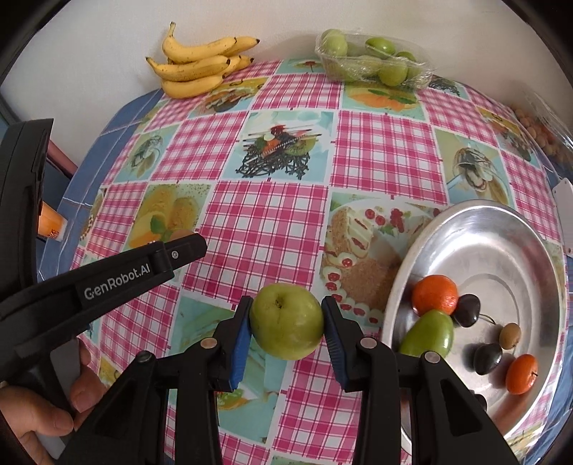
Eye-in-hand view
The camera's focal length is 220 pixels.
Could you estimate how far the spot at pixel (302, 257) is from the camera? In cm, please. Leave out the unit.
=> 19
Who is nearer to the camera, the spot at pixel (394, 204) or the spot at pixel (417, 260)?
=> spot at pixel (417, 260)
Is it more than 20 cm from the camera to the spot at pixel (338, 298)? Return a boolean.
=> False
i need the depth for the spot at pixel (306, 268)
In cm, please. Leave out the unit.
=> 19
Of the two, the spot at pixel (355, 133) and the spot at pixel (216, 141), which one is farther back?
=> spot at pixel (216, 141)
Could you work out the distance between the spot at pixel (216, 141) and the spot at pixel (394, 204)? In cm, please. Leave out the unit.
=> 23
